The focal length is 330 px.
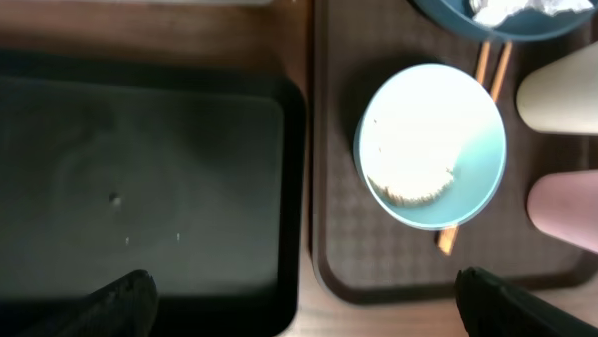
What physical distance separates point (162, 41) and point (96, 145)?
0.299 ft

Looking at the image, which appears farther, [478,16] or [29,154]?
[478,16]

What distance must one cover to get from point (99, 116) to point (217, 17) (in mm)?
115

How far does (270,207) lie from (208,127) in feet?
0.259

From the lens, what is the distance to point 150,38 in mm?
244

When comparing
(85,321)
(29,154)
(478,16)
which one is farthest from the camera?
(478,16)

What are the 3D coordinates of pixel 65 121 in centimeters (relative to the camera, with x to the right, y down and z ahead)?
(-16.7, -3.4, 23.3)

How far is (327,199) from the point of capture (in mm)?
269

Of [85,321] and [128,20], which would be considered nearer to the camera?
[85,321]

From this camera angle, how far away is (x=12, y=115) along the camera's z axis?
22.7cm

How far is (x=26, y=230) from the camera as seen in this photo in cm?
23.0

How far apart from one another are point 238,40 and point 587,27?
340mm

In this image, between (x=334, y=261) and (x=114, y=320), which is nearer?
(x=114, y=320)

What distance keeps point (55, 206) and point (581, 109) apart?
39.0 centimetres

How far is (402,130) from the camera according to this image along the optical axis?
27.5 centimetres

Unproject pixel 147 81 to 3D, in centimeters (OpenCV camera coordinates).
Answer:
(-10.9, -6.2, 23.4)

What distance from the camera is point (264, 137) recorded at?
0.260 meters

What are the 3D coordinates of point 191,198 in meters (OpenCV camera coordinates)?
(-0.082, 0.023, 0.249)

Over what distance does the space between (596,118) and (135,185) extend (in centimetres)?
34.0

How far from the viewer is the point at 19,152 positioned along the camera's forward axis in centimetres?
22.8

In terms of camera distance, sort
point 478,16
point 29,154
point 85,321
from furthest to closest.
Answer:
point 478,16 > point 29,154 > point 85,321

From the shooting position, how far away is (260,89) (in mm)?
245

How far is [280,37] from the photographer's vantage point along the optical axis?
0.862 feet
